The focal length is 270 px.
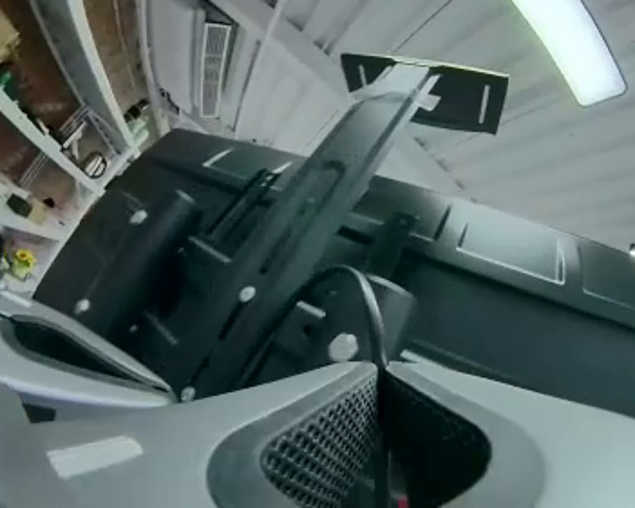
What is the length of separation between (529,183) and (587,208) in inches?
18.06

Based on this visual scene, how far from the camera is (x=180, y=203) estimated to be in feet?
0.800

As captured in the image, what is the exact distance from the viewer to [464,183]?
1.784m

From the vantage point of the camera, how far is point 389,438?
0.099 metres

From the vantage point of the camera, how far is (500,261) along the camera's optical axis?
0.255m

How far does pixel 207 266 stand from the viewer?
0.248 metres

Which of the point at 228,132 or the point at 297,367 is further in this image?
the point at 228,132

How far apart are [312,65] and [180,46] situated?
44.83 inches

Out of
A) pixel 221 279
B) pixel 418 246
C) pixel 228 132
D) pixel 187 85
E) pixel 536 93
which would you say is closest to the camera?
pixel 221 279

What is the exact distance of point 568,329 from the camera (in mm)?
191

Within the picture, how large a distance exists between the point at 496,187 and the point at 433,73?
1.747m

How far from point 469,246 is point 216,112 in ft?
9.346

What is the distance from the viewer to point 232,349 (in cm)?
20.2

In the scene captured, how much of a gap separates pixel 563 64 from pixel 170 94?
3.107 metres

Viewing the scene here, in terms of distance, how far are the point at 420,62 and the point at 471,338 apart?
0.348m

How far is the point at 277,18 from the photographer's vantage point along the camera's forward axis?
1.198m

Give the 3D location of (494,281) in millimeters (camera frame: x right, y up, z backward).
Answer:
(179, -32, -242)

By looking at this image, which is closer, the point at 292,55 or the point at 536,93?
the point at 536,93

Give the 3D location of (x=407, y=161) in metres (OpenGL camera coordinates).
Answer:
(0.591, 0.619, -1.682)

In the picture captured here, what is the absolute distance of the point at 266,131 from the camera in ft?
8.663

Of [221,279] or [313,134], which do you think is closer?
[221,279]

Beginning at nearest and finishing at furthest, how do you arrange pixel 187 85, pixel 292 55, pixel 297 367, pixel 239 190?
pixel 297 367 → pixel 239 190 → pixel 292 55 → pixel 187 85

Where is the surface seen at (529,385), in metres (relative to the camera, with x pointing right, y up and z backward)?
(0.172, -0.120, -0.179)
